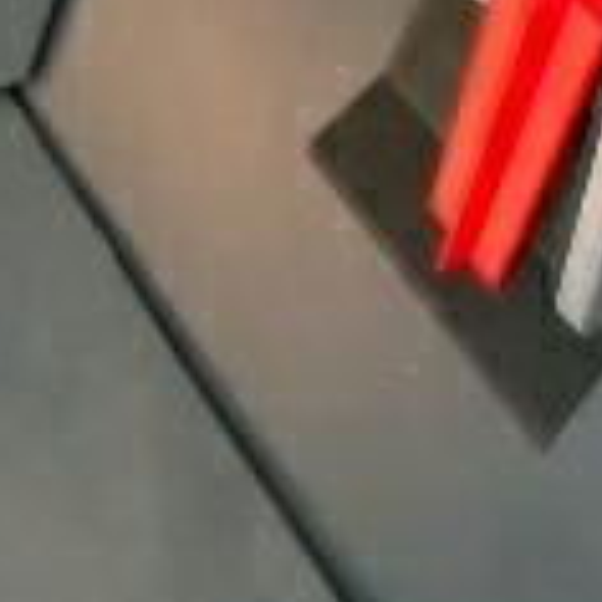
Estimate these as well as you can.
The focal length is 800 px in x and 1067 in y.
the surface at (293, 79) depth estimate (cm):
34.4
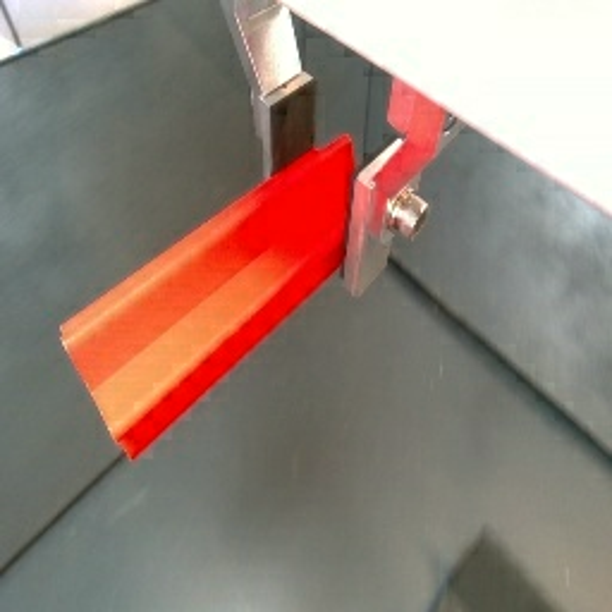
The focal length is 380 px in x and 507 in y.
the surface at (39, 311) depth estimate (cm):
25.2
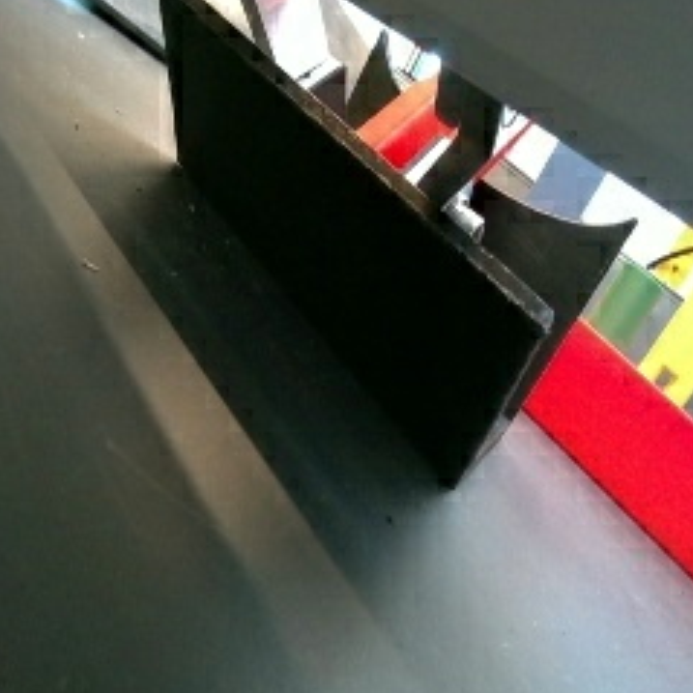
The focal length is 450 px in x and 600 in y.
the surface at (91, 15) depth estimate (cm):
25.3
